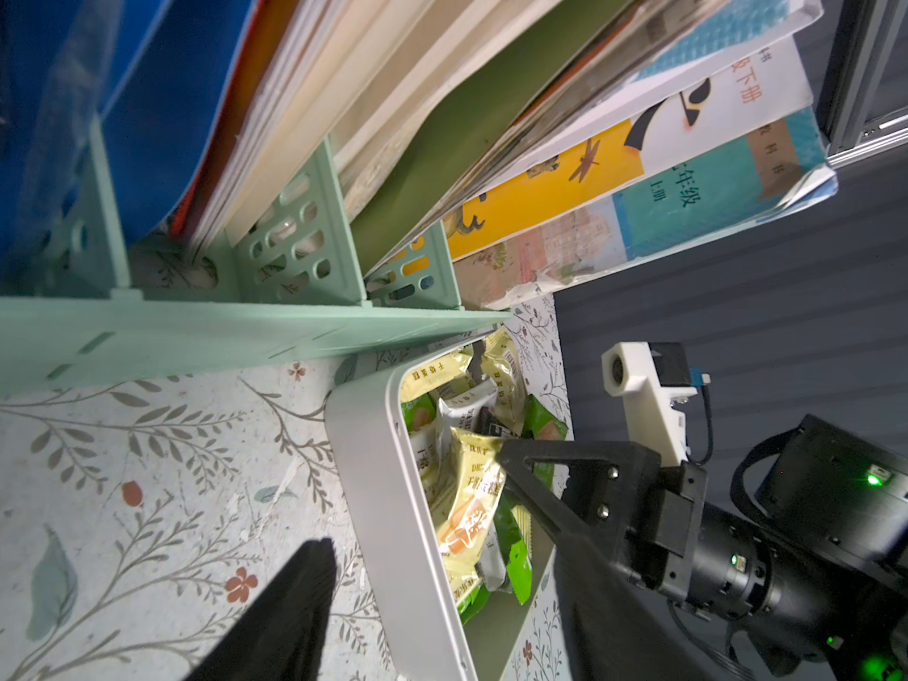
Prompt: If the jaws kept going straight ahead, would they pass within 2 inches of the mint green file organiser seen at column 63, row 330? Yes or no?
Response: no

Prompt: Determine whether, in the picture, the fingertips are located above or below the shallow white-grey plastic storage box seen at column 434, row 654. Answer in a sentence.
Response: The fingertips appear above the shallow white-grey plastic storage box seen at column 434, row 654 in the picture.

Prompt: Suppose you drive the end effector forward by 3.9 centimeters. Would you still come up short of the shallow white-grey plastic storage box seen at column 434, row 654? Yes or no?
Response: yes

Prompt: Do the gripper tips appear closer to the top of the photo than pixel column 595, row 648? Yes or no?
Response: Yes.

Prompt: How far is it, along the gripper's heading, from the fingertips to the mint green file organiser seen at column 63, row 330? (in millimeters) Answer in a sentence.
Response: In the pointing direction, the distance still to close between the jaws and the mint green file organiser seen at column 63, row 330 is 15 millimeters.

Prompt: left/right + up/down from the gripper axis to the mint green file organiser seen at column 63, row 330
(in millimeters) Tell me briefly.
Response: Go 84 millimeters to the left and 52 millimeters up.

